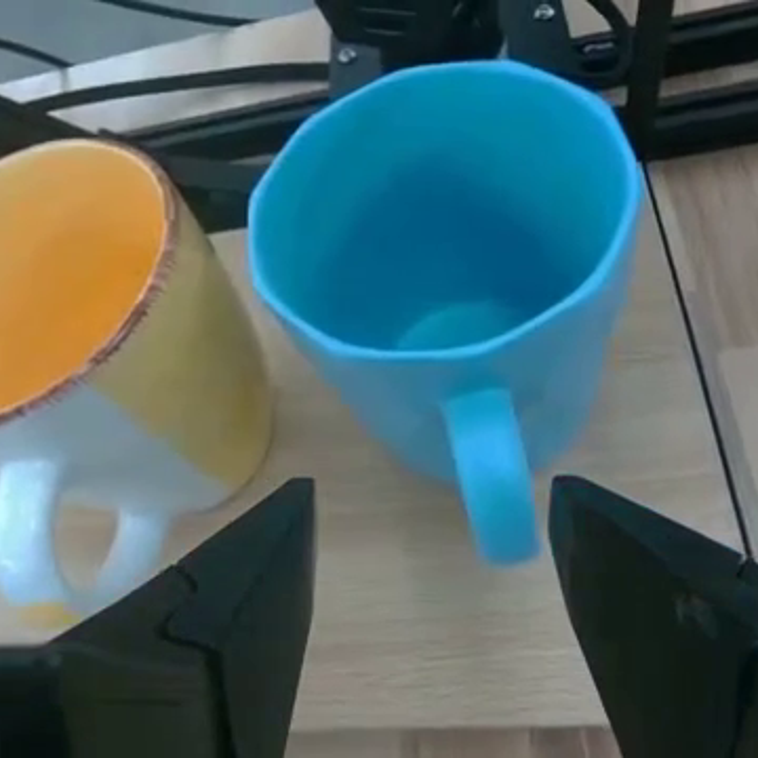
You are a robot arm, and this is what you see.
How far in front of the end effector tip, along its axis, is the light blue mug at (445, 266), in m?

0.126

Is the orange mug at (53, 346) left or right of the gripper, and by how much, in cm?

left 11.2

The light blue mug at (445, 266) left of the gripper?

No.

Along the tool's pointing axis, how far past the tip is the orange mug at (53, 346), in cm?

11.2

